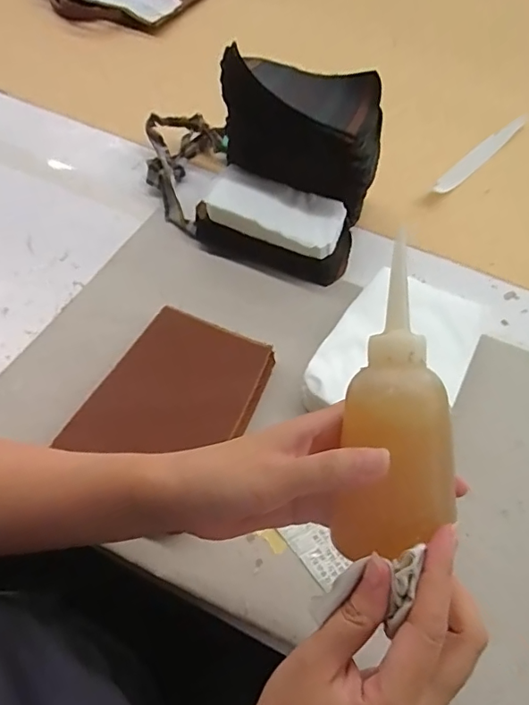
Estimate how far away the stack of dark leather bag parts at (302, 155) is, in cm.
56.2
